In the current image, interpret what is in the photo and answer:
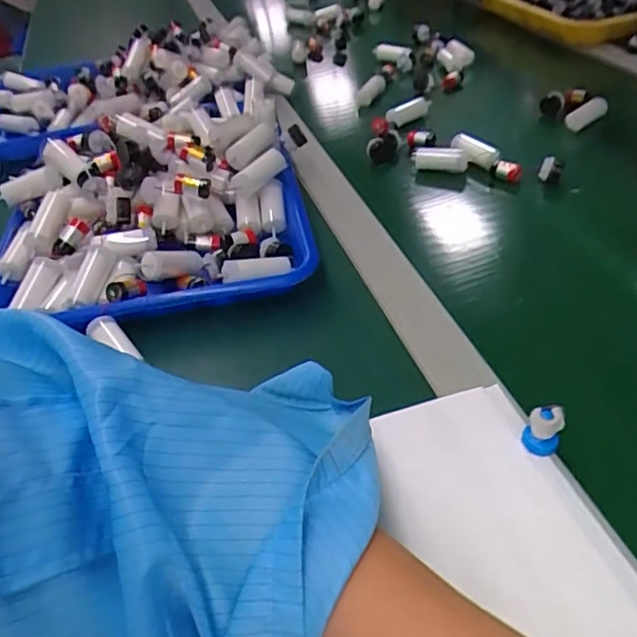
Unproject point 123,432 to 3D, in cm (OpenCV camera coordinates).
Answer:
(-7.4, 4.3, 22.8)

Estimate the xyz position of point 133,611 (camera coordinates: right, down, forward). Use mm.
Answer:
(-63, 99, 205)

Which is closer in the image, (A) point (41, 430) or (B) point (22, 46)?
(A) point (41, 430)

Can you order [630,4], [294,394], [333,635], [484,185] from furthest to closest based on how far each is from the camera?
[630,4] → [484,185] → [294,394] → [333,635]

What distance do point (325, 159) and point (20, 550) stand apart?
469 millimetres

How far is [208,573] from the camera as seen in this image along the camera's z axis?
0.23 metres

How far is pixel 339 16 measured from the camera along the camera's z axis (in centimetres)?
94.4

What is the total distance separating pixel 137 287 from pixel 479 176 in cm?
34.3

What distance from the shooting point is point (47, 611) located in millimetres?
190

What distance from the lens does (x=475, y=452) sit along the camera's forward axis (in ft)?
1.12

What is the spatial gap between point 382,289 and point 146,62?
37.4 centimetres

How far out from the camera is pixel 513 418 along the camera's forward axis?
1.144 ft

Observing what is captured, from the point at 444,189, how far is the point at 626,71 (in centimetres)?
36.5

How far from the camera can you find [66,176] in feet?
1.69

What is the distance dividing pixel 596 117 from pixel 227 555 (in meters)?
0.61

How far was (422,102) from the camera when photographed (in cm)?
68.2

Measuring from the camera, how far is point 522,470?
0.33 meters

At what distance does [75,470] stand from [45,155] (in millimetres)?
373

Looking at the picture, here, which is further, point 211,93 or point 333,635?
point 211,93

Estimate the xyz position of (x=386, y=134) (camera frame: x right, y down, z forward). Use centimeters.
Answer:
(7.0, -19.0, 62.3)

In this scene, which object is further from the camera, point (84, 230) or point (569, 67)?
point (569, 67)

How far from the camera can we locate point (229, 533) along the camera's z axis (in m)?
0.23

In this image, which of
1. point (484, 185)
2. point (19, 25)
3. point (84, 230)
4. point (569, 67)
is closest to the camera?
point (84, 230)
